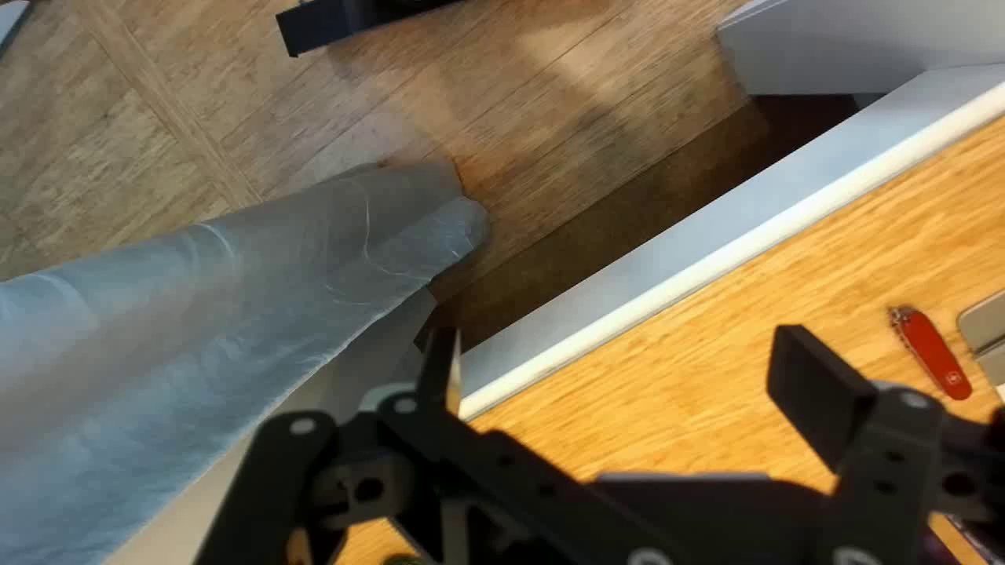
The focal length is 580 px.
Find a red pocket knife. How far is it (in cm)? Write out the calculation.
Position in the image: (933, 353)
Endpoints: (897, 306), (968, 398)
Span in pixels = sqrt((968 - 897)^2 + (398 - 306)^2) = 116 px
Actual span: about 9.3 cm
Depth = focal length * actual span / span in pixels = 580 * 9.3 / 116 = 46.5 cm
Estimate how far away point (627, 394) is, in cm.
49.4
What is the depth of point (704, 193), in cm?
112.4
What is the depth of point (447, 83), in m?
1.116
